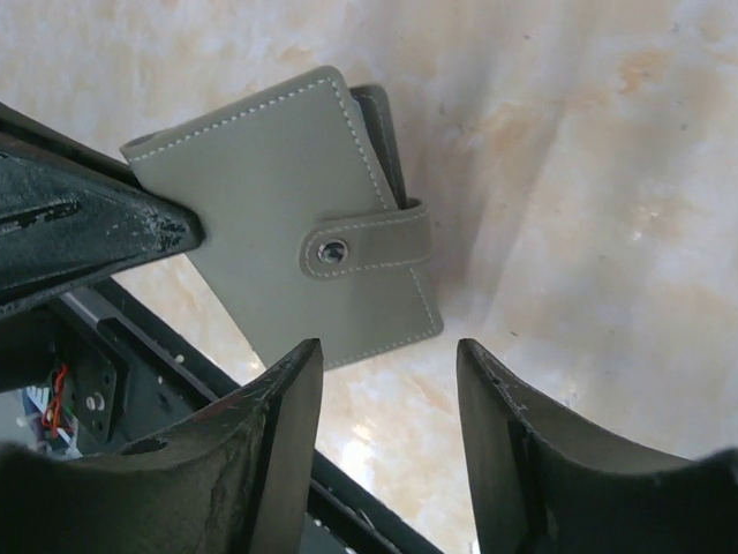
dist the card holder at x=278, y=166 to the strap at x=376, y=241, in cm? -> 4 cm
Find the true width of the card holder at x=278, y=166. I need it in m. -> 0.08 m
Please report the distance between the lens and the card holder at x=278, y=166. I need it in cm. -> 15 cm
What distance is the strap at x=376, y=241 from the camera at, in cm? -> 16 cm
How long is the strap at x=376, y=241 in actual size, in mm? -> 44 mm
